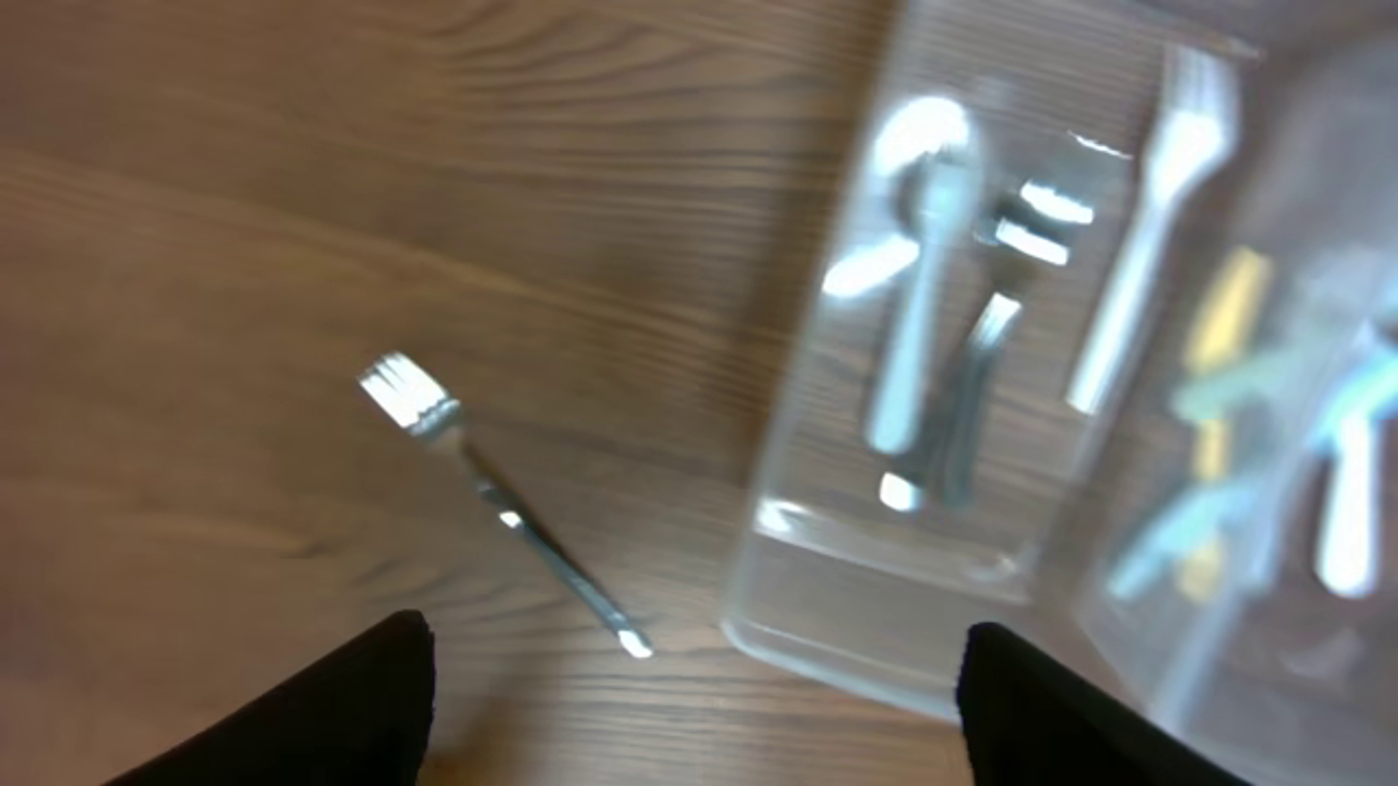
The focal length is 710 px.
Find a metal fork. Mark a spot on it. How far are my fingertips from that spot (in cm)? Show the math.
Where the fingertips would meet: pixel (694, 646), depth ≈ 9.5 cm
Metal fork: pixel (1191, 145), depth ≈ 33.0 cm
Forward = object depth - fingertip depth = 33.0 - 9.5 = 23.5 cm
Right of the fingertips ≈ 23.1 cm
Down from the fingertips ≈ -15.1 cm
Distance = √(forward² + right² + down²) = √(23.5² + 23.1² + (-15.1)²) = 36.2 cm
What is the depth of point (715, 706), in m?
0.39
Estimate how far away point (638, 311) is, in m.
0.35
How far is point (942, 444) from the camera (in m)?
0.36
